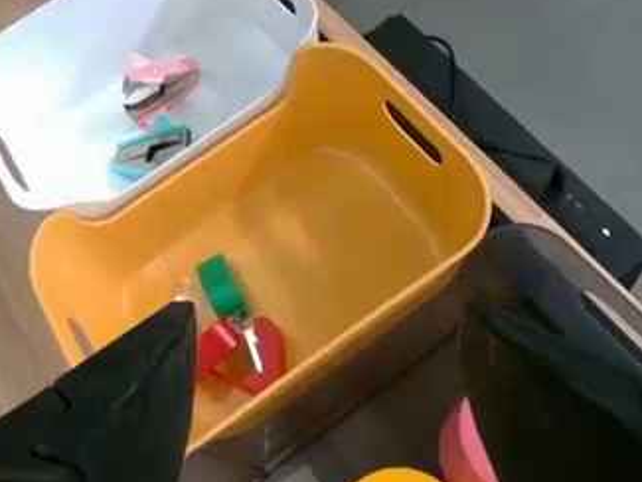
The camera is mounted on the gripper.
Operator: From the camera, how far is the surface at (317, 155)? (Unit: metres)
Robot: around 0.392 metres
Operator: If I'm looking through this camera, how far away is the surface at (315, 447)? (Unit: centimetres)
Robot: around 33.1 centimetres
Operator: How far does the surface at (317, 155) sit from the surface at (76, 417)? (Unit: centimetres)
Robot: around 33.5 centimetres
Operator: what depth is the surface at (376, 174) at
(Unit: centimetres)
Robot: around 38.2 centimetres
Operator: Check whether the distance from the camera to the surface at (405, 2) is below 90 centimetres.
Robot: nope
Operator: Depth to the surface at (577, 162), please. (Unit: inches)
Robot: around 52.6 inches
